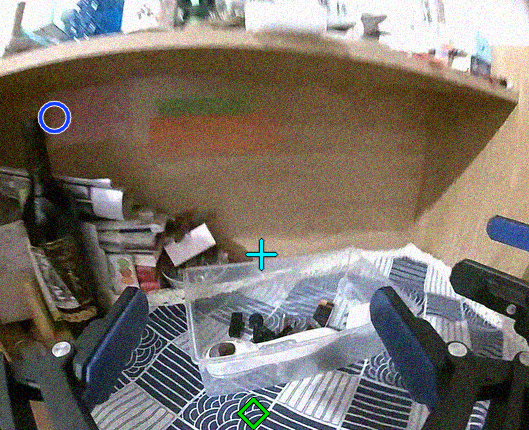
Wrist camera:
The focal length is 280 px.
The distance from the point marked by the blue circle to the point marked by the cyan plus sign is 43.8 centimeters.
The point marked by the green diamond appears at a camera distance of 23.7 centimeters.
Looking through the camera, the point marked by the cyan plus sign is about 51.6 centimeters away.
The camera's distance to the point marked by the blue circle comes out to 34.3 centimeters.
